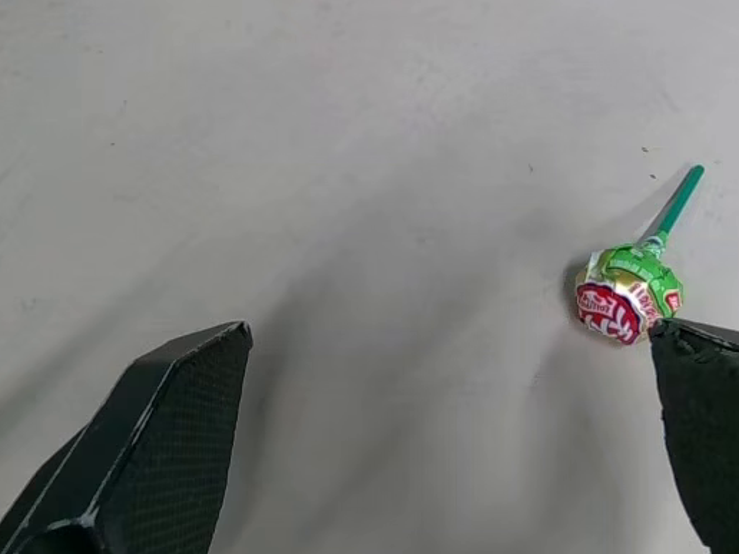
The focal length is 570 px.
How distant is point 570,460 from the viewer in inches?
4.49

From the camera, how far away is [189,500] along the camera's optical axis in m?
0.074

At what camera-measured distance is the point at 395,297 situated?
0.441 ft

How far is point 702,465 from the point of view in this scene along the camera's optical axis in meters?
0.078

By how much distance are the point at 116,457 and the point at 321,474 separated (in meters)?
0.054

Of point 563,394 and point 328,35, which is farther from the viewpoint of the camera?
point 328,35

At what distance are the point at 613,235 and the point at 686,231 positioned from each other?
0.023 meters

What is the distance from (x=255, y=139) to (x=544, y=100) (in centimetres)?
9.3

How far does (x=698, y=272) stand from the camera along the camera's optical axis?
14.8 centimetres

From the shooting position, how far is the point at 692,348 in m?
0.083

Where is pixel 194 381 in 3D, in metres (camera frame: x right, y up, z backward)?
(-0.024, -0.014, -0.077)

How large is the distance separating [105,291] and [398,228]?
7.1 centimetres

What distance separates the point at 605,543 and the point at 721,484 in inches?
1.52

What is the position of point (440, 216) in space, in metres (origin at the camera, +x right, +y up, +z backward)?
(0.019, 0.016, -0.150)

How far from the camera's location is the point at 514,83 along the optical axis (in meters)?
0.185

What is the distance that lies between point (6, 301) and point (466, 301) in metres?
0.103

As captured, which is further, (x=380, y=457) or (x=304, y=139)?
(x=304, y=139)

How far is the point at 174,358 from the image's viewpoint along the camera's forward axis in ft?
0.247

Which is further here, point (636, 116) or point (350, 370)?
point (636, 116)

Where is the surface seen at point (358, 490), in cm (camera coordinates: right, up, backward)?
(-0.2, -4.1, -10.8)

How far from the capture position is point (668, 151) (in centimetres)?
17.5
